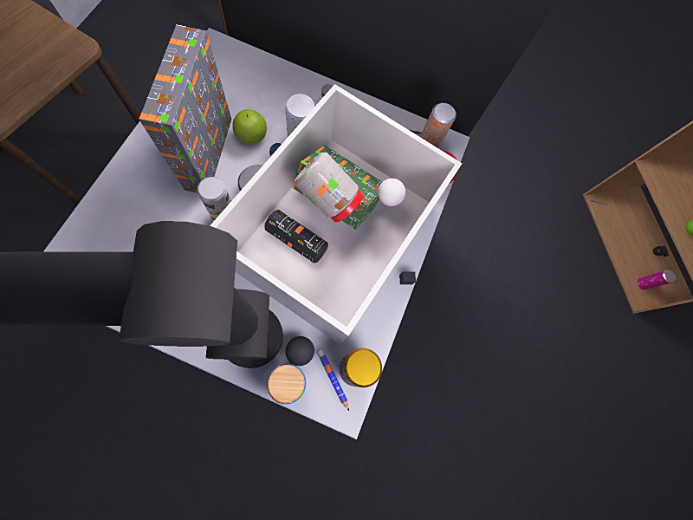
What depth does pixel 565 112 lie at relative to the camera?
73.64 inches

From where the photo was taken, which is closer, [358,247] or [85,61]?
[358,247]

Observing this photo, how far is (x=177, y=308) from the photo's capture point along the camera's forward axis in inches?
12.31

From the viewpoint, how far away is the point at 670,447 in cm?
143.7

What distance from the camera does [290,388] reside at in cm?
65.1

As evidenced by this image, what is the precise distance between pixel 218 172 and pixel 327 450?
993 mm

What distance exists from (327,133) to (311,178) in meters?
0.251

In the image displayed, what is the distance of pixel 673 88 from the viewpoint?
6.520 ft

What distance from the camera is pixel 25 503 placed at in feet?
3.912

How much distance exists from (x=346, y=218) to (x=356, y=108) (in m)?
0.223

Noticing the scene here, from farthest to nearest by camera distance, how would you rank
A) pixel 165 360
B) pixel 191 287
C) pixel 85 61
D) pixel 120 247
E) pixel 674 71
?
pixel 674 71 → pixel 165 360 → pixel 85 61 → pixel 120 247 → pixel 191 287

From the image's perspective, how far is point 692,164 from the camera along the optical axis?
147.6 centimetres

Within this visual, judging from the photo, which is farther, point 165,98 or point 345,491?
point 345,491

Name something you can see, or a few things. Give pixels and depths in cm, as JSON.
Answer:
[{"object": "block", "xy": [407, 278], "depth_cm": 80.9}, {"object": "can", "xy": [360, 368], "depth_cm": 65.5}, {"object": "ball", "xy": [300, 351], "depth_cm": 71.7}]

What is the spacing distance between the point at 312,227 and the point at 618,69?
6.848 feet

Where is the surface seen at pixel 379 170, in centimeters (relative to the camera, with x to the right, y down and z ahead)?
(7.9, -21.3, 90.9)

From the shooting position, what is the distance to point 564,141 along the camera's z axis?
1.816m

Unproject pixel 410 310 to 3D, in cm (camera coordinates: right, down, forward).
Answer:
(24.9, 19.9, 149.7)
